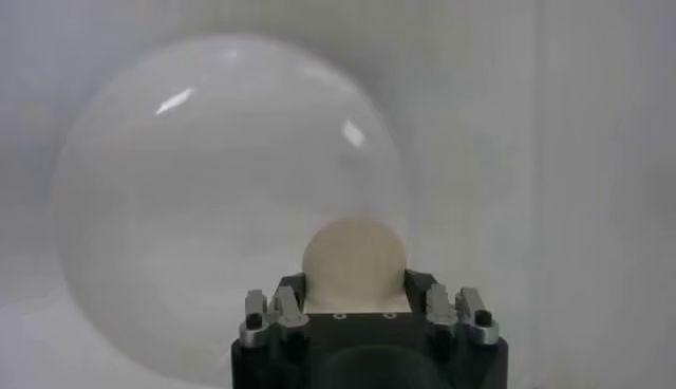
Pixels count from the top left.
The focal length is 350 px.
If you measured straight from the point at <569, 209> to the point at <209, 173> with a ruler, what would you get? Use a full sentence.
The 3D distance between the point at <569, 209> and the point at <209, 173> comes to 17.6 inches.
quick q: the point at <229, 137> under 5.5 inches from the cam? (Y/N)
N
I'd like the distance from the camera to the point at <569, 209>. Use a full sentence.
By my estimate, the point at <569, 209> is 18.1 inches from the camera.
